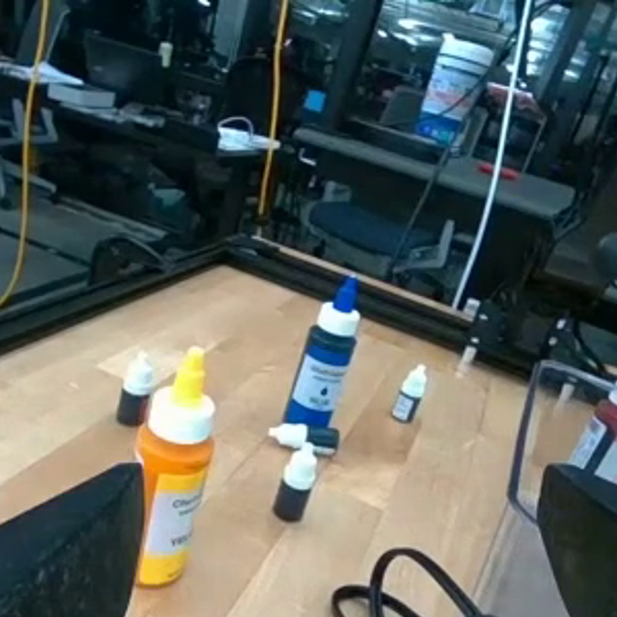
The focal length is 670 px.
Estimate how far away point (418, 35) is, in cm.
137.7
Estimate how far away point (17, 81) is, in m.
2.054
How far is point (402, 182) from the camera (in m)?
1.051
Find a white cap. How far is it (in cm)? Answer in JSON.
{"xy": [303, 465], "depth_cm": 39.7}
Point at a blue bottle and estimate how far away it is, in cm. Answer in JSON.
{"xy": [330, 346], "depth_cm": 44.5}
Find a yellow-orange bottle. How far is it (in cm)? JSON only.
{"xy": [173, 443], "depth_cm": 29.3}
